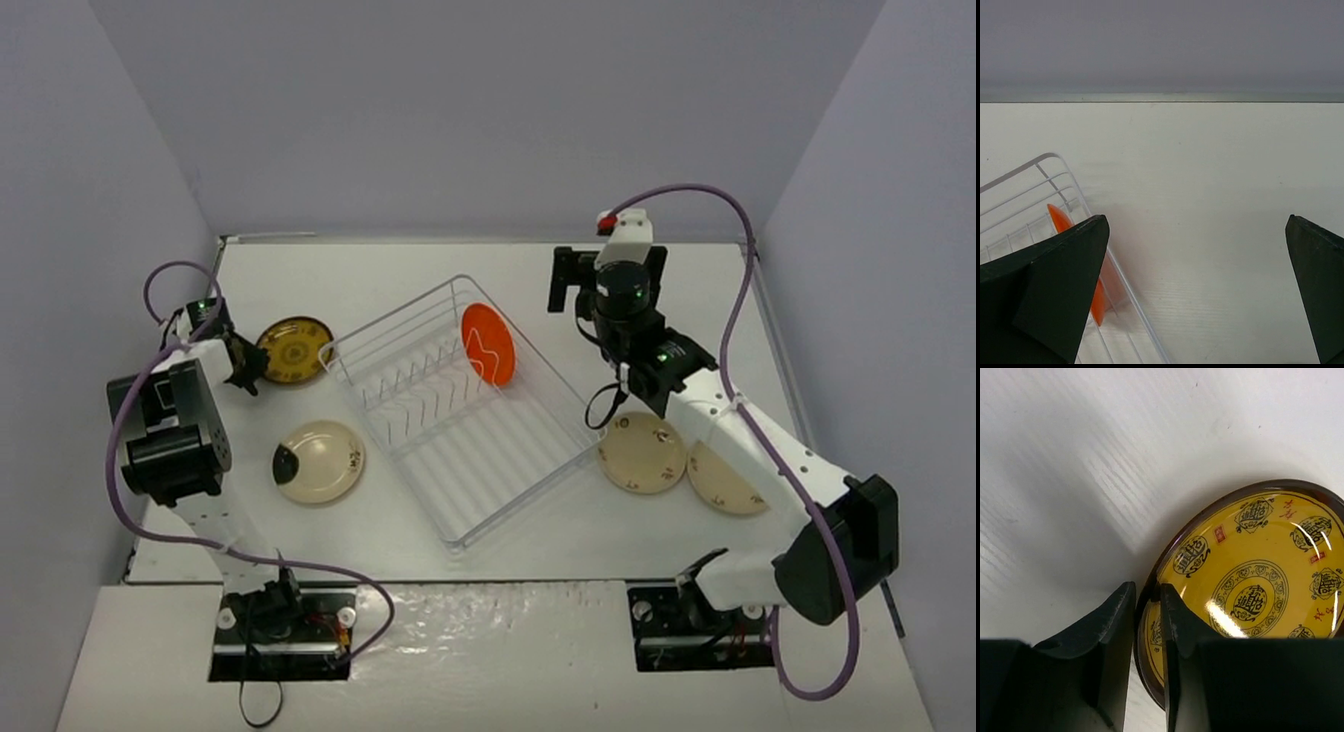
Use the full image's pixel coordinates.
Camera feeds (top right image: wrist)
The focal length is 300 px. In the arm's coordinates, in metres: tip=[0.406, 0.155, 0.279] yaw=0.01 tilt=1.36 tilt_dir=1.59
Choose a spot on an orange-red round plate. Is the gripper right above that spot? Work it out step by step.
Orange-red round plate: at (1058, 217)
Spot straight below the gripper: (1205, 299)
Gap right in the picture ≈ -0.153 m
Gap up in the picture ≈ 0.067 m
Picture right, in the arm's axes = (cos(yaw), sin(yaw)) = (cos(0.01), sin(0.01)) = (1.000, 0.010)
Picture up, in the arm's axes = (-sin(yaw), cos(yaw)) = (-0.010, 1.000)
Move = gap right × picture right + gap up × picture up = -0.153 × (1.000, 0.010) + 0.067 × (-0.010, 1.000) = (-0.154, 0.065) m
Target = tip + move = (0.406, 0.155) + (-0.154, 0.065) = (0.252, 0.220) m
Distance to move = √((-0.154)² + 0.065²) = 0.167 m
Lined up (within 0.02 m)? 0.167 ≥ 0.02, so no
